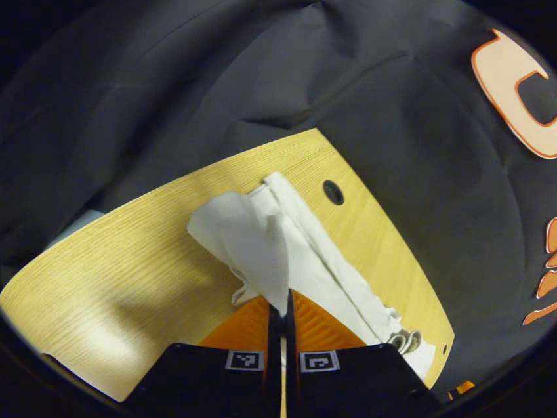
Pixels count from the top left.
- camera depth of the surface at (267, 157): 33.1 cm
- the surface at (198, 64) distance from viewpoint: 27.9 cm
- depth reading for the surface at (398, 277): 39.5 cm
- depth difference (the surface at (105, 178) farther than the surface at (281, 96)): 8.4 cm
